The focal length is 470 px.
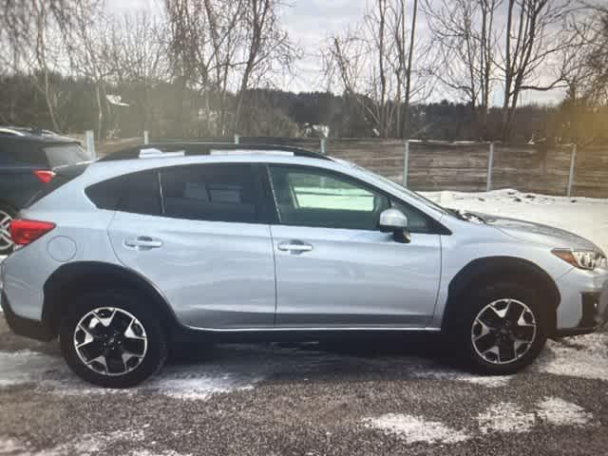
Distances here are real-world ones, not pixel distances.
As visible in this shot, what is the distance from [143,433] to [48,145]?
16.8ft

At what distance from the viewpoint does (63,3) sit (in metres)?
16.0

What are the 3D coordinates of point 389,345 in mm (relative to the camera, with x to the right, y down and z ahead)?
(727, 992, 3953)

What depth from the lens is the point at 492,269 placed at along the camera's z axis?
3.16 meters

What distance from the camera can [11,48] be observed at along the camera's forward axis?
53.8 ft

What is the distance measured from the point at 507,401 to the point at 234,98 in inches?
582

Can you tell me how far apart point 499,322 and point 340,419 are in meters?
1.33

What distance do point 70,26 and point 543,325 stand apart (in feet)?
59.9

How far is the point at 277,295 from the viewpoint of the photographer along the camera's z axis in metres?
3.08

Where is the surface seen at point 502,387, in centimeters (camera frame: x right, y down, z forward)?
(135, 109, 320)

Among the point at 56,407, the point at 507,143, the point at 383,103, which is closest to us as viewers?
the point at 56,407

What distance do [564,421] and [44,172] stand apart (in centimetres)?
632

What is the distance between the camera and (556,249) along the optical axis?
3.28 m

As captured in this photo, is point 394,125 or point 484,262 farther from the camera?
point 394,125

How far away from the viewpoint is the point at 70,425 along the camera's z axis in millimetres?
2705

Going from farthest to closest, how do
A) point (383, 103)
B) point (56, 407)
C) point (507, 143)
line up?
1. point (383, 103)
2. point (507, 143)
3. point (56, 407)

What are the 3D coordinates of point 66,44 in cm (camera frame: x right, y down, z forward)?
(-850, -656, 1670)

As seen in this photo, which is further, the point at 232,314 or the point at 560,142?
the point at 560,142

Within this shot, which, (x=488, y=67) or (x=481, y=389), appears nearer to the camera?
(x=481, y=389)

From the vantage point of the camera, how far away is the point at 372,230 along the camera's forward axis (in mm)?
3133

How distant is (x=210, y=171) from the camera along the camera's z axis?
3.22 meters

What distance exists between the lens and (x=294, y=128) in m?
24.5

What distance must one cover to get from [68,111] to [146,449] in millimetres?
28456
